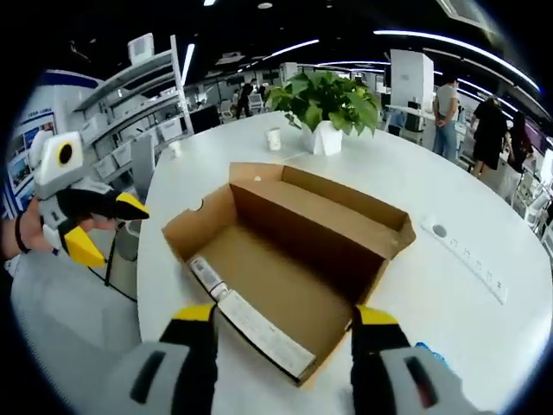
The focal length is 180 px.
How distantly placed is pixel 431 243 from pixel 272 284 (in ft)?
1.023

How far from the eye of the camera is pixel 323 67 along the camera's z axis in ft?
13.778

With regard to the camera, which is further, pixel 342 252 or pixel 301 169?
pixel 301 169

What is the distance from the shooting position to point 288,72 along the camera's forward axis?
428.4 cm

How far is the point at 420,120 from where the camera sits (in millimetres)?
2759

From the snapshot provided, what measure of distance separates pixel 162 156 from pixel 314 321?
4.173 ft

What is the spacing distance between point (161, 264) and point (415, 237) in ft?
1.382

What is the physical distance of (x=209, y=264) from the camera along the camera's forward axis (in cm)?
29.4

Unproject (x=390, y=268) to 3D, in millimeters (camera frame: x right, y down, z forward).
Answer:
(170, 74, 253)

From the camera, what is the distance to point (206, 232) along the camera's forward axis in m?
0.322

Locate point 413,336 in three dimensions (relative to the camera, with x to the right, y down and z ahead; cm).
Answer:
(17.6, 15.6, 16.5)

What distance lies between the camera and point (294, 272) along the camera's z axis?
0.270 m

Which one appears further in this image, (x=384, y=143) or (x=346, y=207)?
(x=384, y=143)

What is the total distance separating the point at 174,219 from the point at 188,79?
6447 mm

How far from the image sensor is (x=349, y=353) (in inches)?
6.79

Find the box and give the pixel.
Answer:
(285, 259)

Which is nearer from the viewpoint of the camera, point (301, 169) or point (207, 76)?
point (301, 169)

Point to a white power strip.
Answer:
(471, 259)

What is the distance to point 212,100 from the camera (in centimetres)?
450.7
